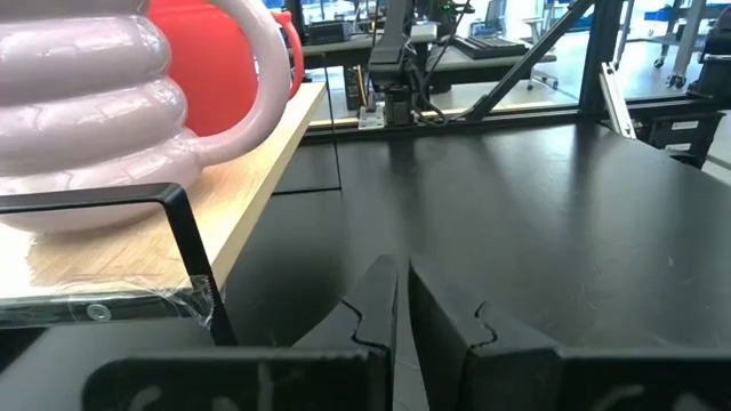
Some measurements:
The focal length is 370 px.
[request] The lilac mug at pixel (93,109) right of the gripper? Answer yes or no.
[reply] No
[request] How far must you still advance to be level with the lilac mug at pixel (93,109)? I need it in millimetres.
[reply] 47
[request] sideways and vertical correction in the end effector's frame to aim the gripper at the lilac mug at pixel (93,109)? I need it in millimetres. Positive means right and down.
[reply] (-115, -44)
